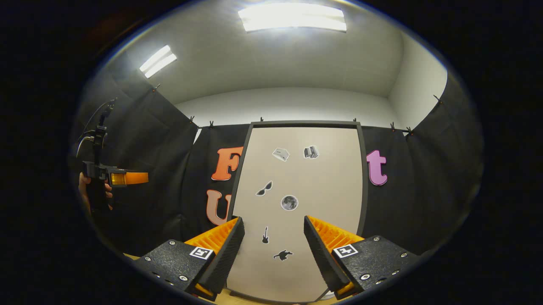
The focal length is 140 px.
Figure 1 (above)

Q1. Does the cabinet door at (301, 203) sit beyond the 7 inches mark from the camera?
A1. yes

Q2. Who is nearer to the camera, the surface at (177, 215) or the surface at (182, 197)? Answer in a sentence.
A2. The surface at (177, 215) is closer to the camera.

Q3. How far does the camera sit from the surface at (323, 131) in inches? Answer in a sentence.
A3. I'd say 16.6 inches.

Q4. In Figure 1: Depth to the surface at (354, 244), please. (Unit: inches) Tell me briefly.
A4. 2.4 inches or so.

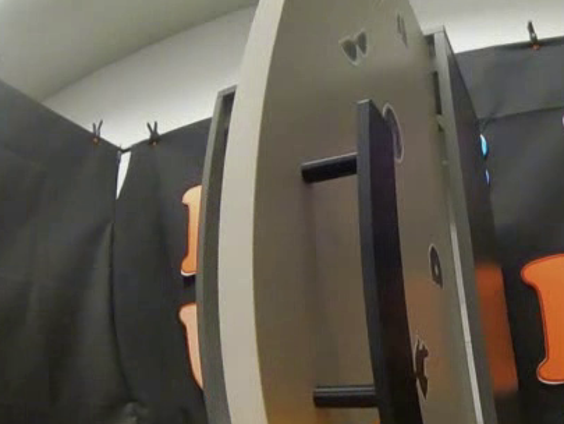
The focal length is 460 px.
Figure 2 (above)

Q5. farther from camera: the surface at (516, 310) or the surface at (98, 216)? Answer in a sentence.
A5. It's the surface at (98, 216).

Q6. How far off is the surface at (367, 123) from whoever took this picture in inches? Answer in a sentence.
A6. I'd say 6.3 inches.

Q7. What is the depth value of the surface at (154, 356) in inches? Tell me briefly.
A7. Roughly 48.8 inches.

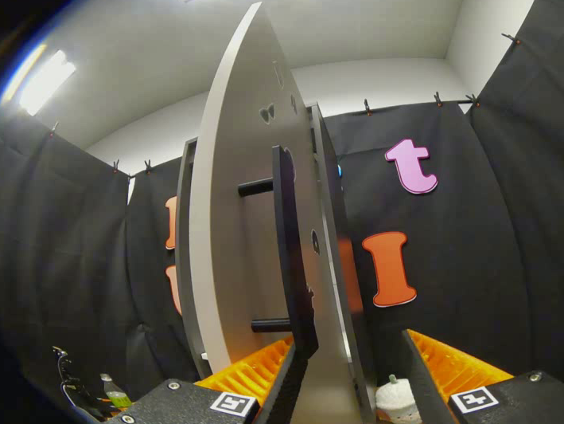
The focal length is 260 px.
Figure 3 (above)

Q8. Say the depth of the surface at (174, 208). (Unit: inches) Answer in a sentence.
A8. I'd estimate 52.6 inches.

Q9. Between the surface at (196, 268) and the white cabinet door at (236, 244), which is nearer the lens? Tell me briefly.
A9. Should be the surface at (196, 268).

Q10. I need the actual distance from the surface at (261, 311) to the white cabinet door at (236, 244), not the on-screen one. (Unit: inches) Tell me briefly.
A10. Around 2.0 inches.

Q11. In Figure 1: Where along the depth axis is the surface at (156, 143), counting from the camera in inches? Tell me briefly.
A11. 33.4 inches.

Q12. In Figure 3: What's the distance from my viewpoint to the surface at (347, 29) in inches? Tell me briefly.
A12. Close to 62.4 inches.

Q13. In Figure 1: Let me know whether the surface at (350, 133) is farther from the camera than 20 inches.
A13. no

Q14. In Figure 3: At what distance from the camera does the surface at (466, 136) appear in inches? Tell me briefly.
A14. 33.6 inches from the camera.

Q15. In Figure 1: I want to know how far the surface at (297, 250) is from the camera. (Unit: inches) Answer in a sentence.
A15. It's 10.8 inches away.

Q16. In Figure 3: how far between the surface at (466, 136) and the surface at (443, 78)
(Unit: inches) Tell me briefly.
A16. 52.4 inches

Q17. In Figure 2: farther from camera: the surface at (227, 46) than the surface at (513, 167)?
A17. yes

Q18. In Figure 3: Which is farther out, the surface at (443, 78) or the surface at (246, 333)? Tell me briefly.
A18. The surface at (443, 78), by depth.

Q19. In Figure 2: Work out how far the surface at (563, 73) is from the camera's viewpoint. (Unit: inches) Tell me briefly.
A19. Maybe 36.0 inches.

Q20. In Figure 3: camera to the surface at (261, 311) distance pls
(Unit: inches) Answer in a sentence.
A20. It's roughly 6.0 inches from the lens.

